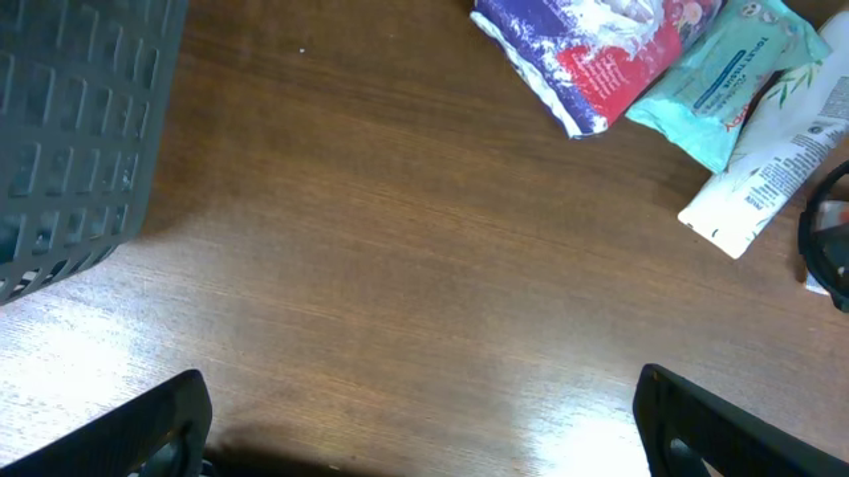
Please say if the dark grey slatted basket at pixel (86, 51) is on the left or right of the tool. Left
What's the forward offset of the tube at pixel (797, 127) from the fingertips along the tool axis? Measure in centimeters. About 25.1cm
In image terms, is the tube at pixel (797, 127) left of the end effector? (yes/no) No
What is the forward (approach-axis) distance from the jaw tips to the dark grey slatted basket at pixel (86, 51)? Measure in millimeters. About 179mm
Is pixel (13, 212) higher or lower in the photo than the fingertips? Higher
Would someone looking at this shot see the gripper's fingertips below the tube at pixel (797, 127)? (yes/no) Yes
